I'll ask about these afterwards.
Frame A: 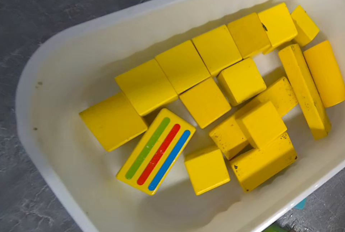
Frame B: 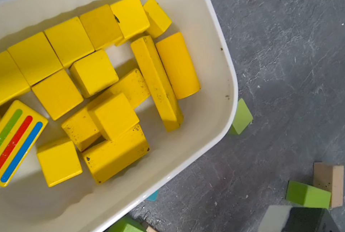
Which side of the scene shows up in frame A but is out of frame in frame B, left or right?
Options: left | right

left

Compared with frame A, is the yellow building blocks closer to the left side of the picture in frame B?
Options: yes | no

yes

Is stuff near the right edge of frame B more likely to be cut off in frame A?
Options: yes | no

yes

